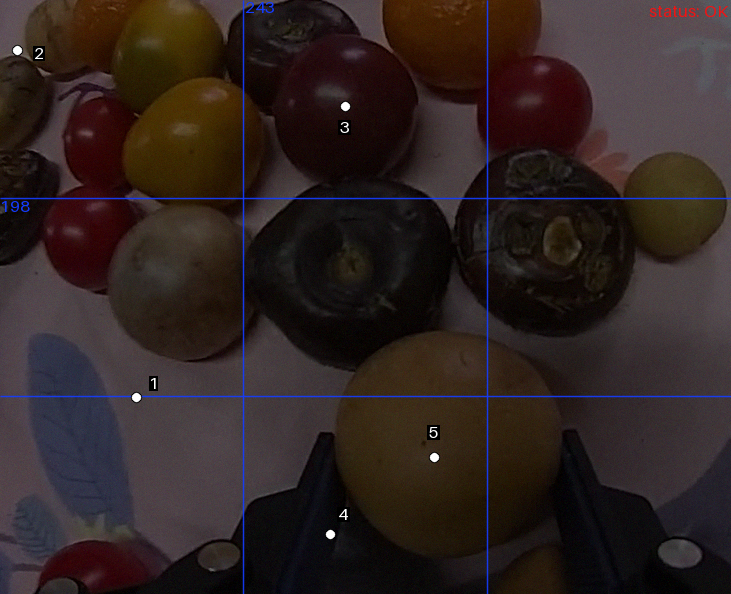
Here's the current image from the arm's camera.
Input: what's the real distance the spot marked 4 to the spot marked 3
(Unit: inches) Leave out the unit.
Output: 3.8
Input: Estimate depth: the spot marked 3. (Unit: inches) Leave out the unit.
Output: 5.3
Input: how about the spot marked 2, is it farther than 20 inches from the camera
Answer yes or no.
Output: no
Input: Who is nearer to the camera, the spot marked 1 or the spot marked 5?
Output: spot marked 5
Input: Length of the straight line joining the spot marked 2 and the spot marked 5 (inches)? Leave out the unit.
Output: 11.3
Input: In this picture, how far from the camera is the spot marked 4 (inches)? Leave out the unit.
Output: 3.9
